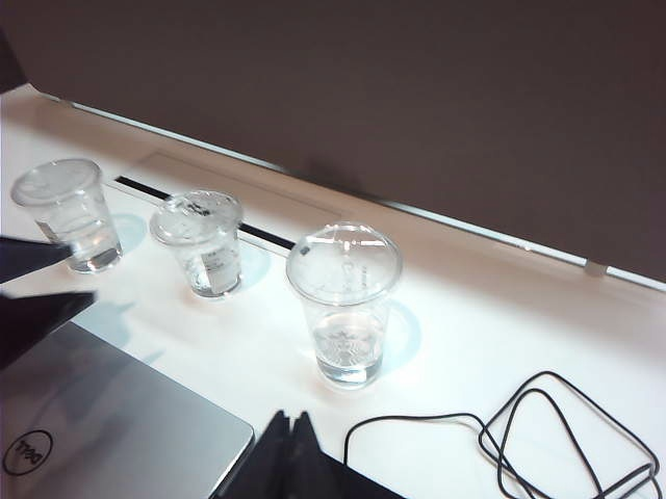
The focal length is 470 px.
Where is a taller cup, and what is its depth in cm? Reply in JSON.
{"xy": [60, 191], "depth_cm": 53.4}
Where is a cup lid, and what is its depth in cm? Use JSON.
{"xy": [346, 264], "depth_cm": 38.2}
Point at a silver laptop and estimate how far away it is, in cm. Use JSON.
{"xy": [100, 426], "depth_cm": 42.4}
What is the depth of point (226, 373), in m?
0.48
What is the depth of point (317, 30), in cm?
53.8
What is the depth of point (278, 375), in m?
0.48
